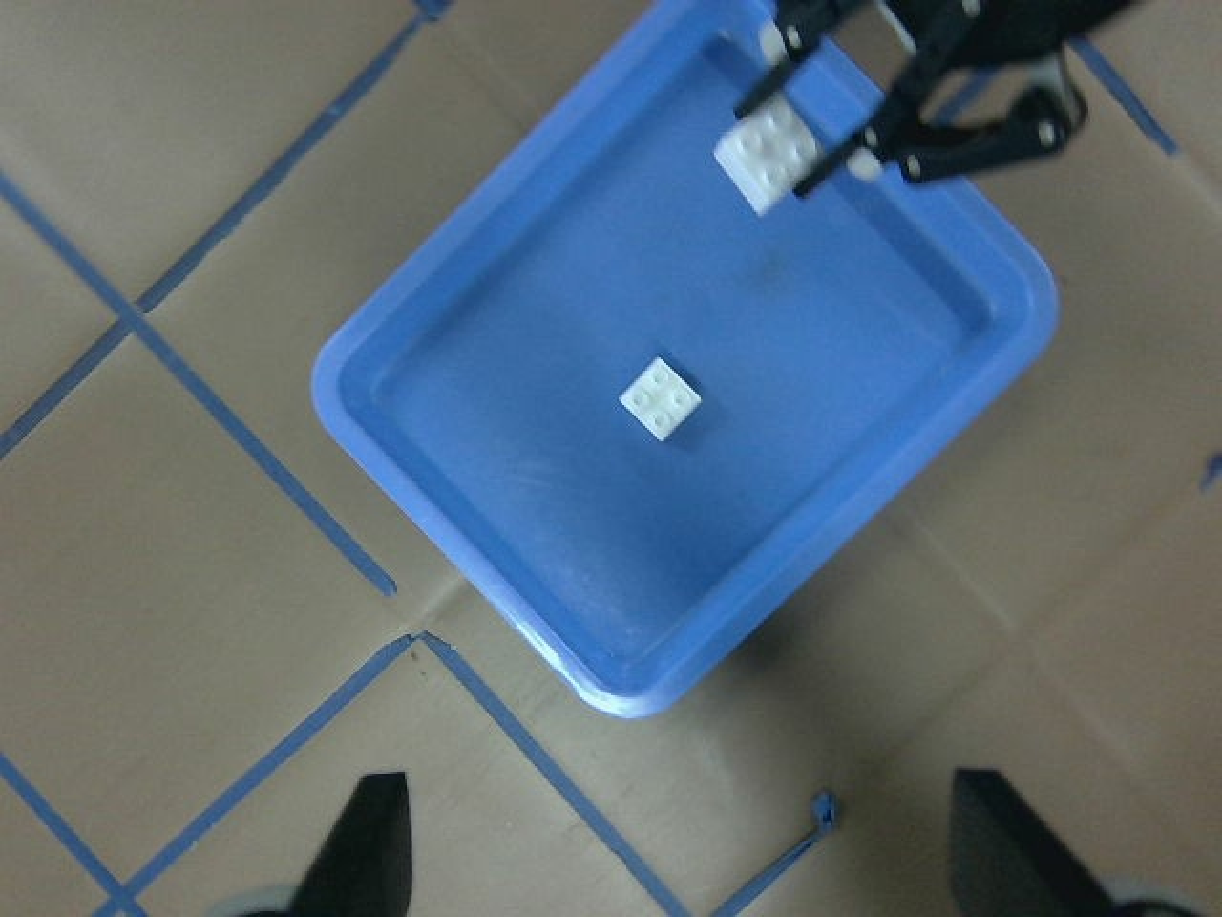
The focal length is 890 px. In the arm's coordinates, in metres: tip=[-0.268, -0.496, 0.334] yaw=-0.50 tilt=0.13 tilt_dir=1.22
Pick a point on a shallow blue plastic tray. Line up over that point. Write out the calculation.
Shallow blue plastic tray: at (846, 325)
Going straight down, the gripper lands at: (655, 573)
Error right in the image: about 0.109 m
Error up in the image: about 0.137 m
Image right, in the arm's axes = (cos(yaw), sin(yaw)) = (cos(-0.50), sin(-0.50)) = (0.878, -0.479)
Image up, in the arm's axes = (-sin(yaw), cos(yaw)) = (0.479, 0.878)
Move = error right * image right + error up * image up = 0.109 * (0.878, -0.479) + 0.137 * (0.479, 0.878) = (0.161, 0.068) m
New position = tip + move = (-0.268, -0.496) + (0.161, 0.068) = (-0.107, -0.428) m
Length of the move = sqrt(0.161^2 + 0.068^2) = 0.175 m
Already lined up (within 0.02 m)? 0.175 >= 0.02, so no
